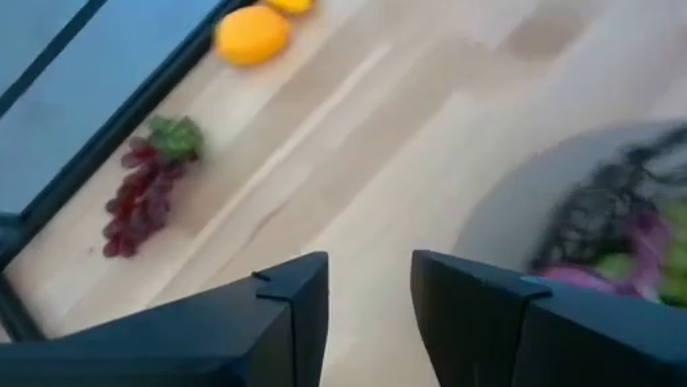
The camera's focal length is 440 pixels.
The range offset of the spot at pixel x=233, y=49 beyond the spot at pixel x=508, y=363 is fifteen inches.
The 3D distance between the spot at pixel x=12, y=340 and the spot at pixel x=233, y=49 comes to fifteen inches.
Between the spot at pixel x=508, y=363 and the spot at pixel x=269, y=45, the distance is seventeen inches.
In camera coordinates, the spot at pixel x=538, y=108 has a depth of sixteen inches.
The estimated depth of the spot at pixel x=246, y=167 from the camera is eighteen inches.
